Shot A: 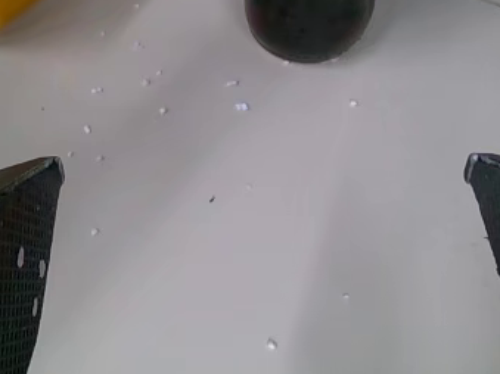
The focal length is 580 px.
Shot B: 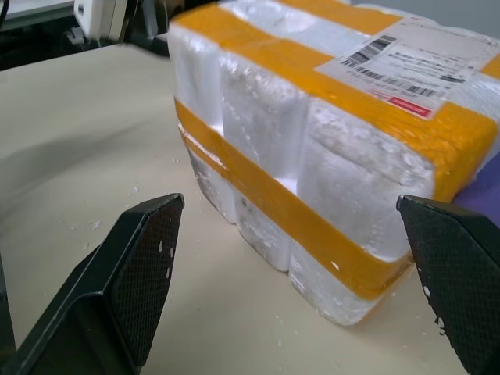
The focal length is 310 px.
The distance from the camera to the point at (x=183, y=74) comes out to 246 mm.
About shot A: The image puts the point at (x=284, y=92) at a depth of 268 mm.
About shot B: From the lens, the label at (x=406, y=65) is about 171 mm away.
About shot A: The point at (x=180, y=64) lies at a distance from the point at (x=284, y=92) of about 50 mm.
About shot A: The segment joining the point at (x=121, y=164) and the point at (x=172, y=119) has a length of 32 mm.
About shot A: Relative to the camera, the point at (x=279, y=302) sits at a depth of 220 mm.
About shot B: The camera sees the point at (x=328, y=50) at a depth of 186 mm.
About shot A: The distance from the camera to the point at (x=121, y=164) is 240 mm.
